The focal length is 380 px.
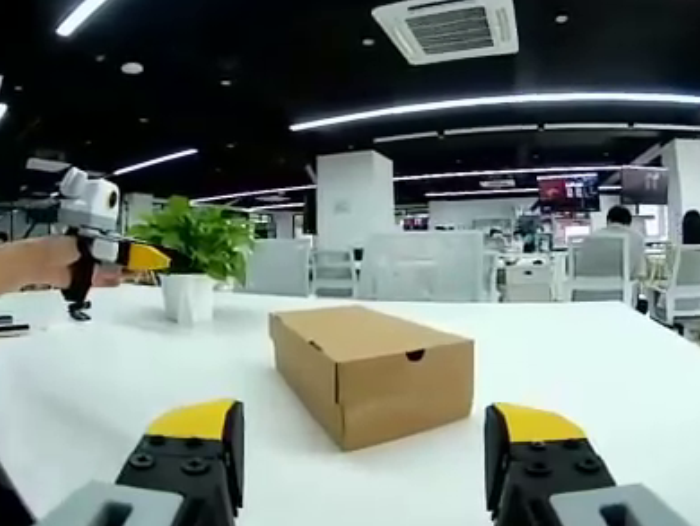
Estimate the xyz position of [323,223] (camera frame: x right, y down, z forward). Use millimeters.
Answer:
(-347, -528, 5054)

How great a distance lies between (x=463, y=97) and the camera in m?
3.706

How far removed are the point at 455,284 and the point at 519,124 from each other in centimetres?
423.5

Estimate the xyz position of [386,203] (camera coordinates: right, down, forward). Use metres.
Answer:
(0.505, -0.805, 5.107)

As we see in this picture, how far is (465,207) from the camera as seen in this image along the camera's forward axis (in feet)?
16.188

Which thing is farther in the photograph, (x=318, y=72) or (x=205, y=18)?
(x=318, y=72)

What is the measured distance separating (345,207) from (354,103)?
1466mm

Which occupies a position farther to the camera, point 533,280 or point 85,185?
point 533,280

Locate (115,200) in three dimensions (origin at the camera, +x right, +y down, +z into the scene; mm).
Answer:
(-310, -78, 427)

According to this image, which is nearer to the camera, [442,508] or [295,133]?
[442,508]

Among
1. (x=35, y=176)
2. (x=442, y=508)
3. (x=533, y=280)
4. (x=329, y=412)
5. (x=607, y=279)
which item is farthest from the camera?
(x=35, y=176)

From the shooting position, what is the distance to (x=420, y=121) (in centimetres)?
456.3

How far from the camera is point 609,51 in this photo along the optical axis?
2420mm

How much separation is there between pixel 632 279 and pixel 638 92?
259.9 cm

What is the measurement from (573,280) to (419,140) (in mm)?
3438

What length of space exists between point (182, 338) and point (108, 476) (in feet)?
1.808

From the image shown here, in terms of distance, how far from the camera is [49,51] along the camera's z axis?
214.8 cm

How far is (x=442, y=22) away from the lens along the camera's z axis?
86.50 inches

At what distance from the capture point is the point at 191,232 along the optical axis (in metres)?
0.896

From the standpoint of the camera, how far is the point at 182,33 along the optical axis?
7.952ft

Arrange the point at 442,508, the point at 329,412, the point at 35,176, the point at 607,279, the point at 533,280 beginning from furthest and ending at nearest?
the point at 35,176
the point at 533,280
the point at 607,279
the point at 329,412
the point at 442,508

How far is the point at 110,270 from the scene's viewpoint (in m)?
0.396

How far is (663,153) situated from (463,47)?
4696 millimetres
